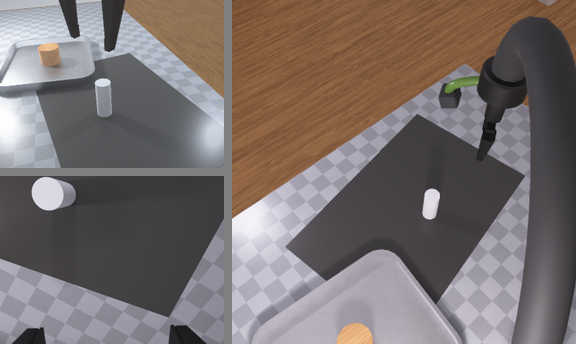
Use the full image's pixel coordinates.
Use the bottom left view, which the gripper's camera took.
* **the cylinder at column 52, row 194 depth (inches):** 7.4
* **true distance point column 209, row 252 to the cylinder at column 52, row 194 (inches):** 8.7
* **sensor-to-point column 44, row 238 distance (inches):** 10.8
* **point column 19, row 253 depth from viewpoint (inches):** 11.0
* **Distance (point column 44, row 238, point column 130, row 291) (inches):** 5.7
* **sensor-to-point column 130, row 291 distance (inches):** 11.8
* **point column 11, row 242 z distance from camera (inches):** 10.8
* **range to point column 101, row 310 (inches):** 12.2
